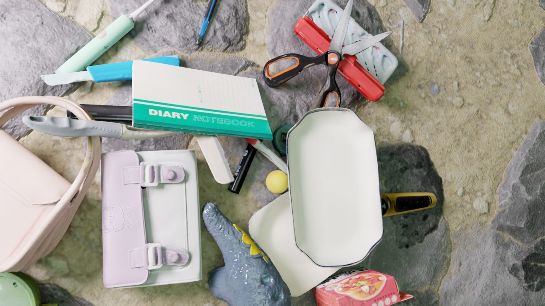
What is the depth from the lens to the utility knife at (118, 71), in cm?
62.2
